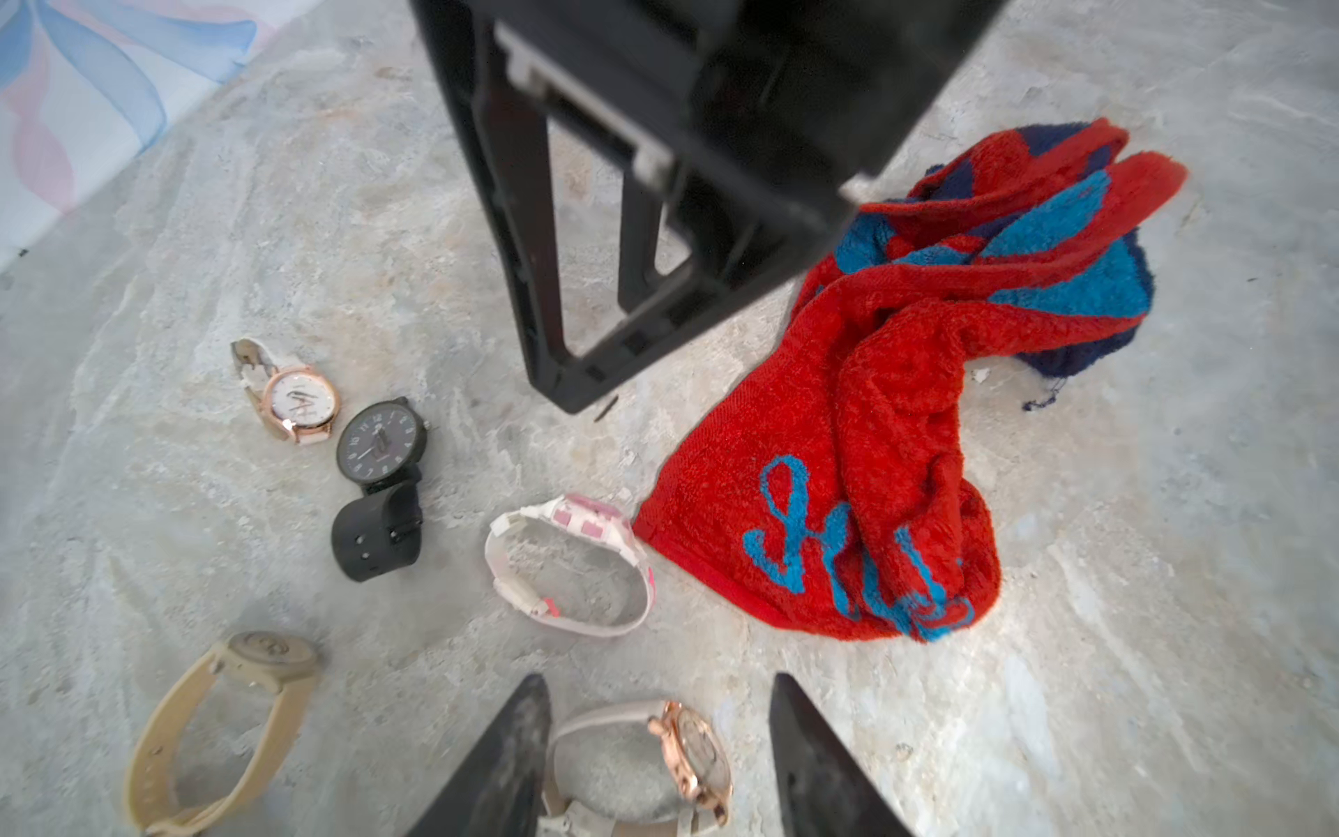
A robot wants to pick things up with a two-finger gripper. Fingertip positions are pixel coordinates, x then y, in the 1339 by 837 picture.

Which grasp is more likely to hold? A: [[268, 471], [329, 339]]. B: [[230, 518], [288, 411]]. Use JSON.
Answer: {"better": "A", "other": "finger_hits_object"}

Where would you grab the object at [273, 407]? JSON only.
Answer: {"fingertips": [[267, 459], [338, 358]]}

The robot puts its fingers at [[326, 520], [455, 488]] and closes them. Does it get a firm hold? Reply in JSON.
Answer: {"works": true}

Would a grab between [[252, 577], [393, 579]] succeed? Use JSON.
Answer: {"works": false, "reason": "finger_hits_object"}

